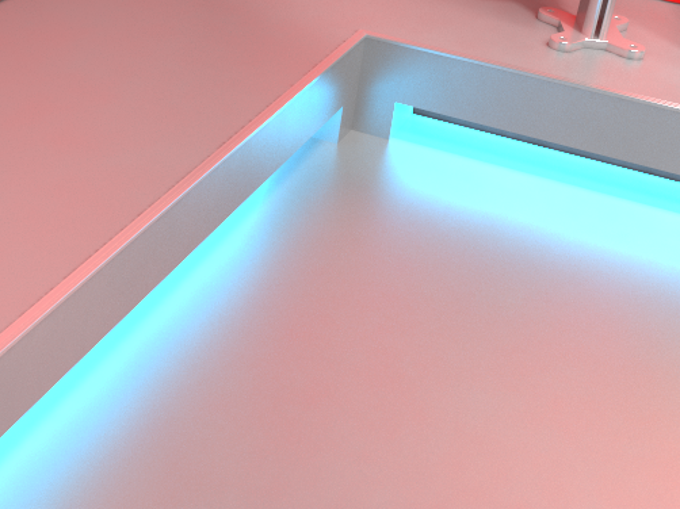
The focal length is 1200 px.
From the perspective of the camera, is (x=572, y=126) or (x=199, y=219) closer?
(x=199, y=219)

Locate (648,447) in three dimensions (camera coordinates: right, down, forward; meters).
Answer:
(0.51, 0.32, 2.06)

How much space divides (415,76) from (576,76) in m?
0.37

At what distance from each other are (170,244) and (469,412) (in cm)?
59

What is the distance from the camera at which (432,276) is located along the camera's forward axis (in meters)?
2.45

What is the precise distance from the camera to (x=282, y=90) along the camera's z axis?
2.54 meters

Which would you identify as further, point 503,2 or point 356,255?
point 503,2

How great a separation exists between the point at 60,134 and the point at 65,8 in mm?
694

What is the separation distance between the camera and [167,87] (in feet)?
8.13

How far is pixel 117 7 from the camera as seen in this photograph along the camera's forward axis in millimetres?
2857

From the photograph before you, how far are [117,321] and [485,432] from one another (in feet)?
2.11

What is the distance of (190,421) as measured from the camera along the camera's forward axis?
6.38ft

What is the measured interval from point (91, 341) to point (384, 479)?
0.51 m

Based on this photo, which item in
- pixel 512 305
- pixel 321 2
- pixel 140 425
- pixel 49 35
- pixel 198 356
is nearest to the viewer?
pixel 140 425

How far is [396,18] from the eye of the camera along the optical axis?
303 centimetres

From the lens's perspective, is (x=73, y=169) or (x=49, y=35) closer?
(x=73, y=169)

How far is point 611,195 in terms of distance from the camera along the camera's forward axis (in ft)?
9.47

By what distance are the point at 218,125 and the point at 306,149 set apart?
0.56 m

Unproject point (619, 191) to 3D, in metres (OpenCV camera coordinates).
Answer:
(0.66, -0.15, 2.91)

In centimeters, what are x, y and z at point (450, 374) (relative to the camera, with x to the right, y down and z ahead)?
(19, 21, 216)

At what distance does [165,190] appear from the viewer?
6.86 ft

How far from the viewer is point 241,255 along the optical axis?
2.42 metres

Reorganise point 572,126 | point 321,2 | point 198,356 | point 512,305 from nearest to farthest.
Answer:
point 198,356 → point 512,305 → point 572,126 → point 321,2
